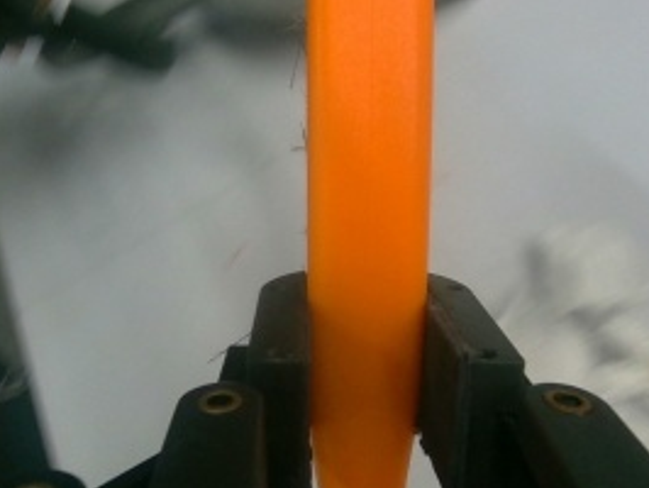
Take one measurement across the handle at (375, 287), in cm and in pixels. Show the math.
True span ~ 2.1 cm
Edges: (308, 287), (428, 288)
Span in the image = sqrt((428 - 308)**2 + (288 - 287)**2) = 120 px
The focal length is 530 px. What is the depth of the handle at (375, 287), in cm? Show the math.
Distance = focal length * true span / span in the image = 530 * 2.1 / 120 = 9.3 cm
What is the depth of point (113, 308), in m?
0.266
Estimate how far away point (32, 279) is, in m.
0.285
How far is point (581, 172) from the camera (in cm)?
24.0
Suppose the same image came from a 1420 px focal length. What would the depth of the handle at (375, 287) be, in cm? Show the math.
Distance = focal length * true span / span in the image = 1420 * 2.1 / 120 = 24.9 cm
